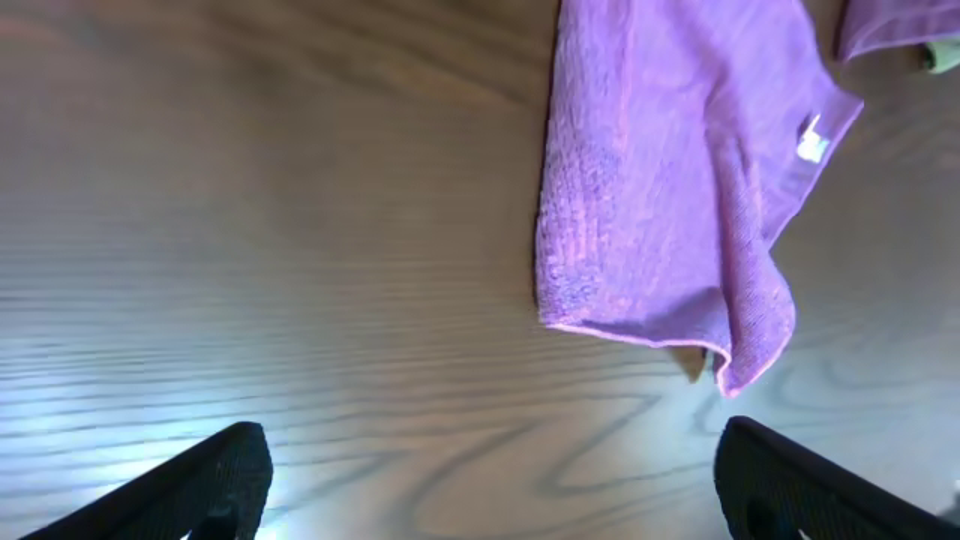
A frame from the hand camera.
The distance separating the cloth seen at [695, 87] from the fingertips is 28.8 cm.
Seen from the wrist camera, the small white tag seen at [812, 149] is offset from the fingertips by 24.6 cm to the right.
The distance between the lens and the small white tag seen at [812, 149] is 36.2 cm.
